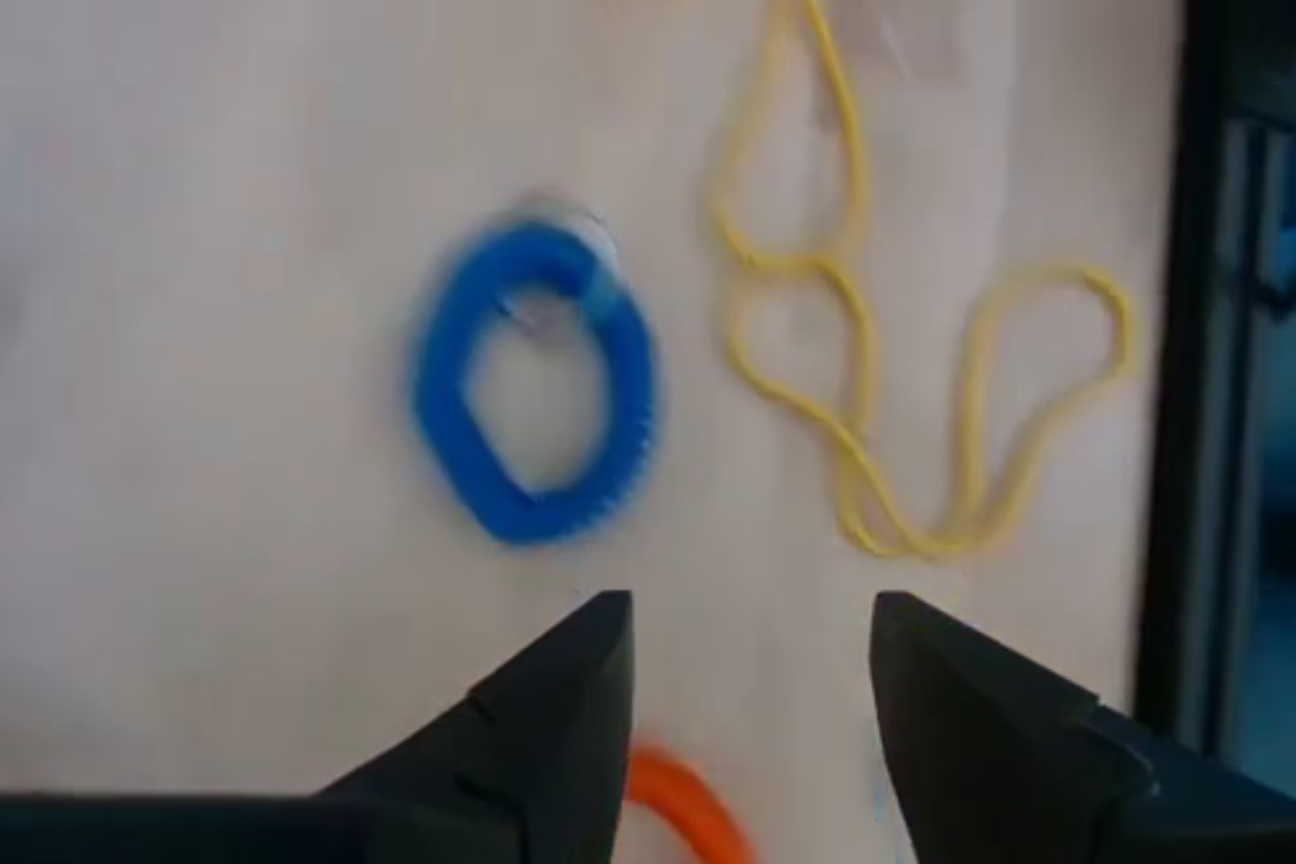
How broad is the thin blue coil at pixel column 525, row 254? ~4.5 cm.
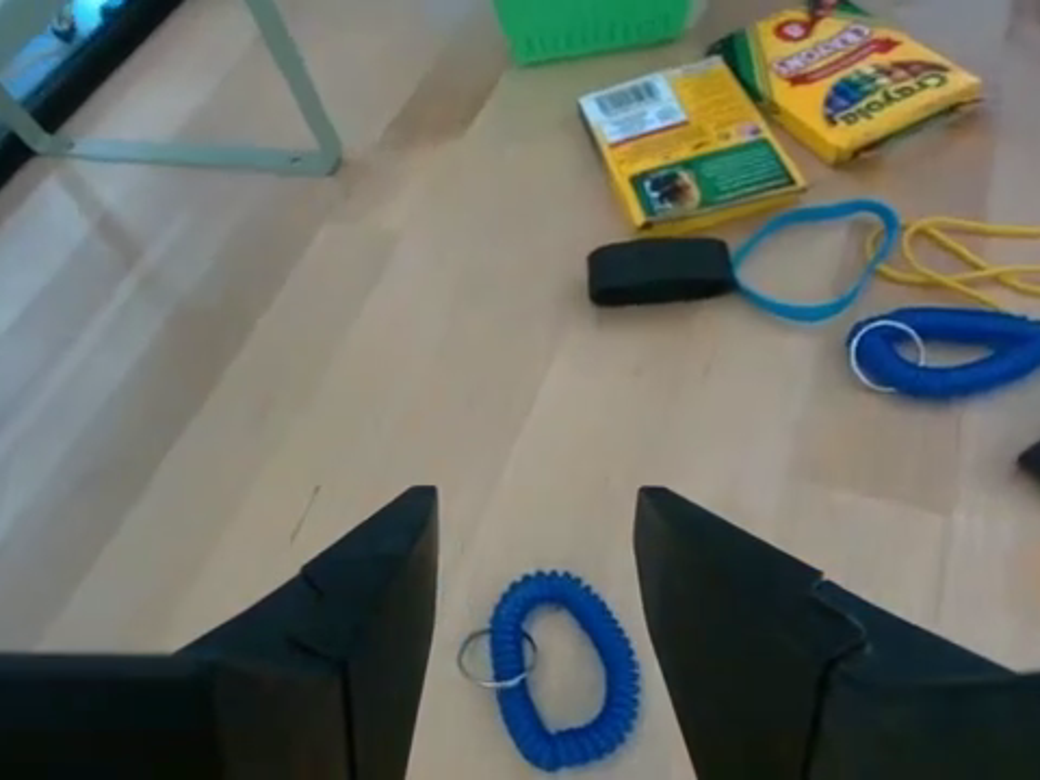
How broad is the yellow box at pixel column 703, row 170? ~7.2 cm.
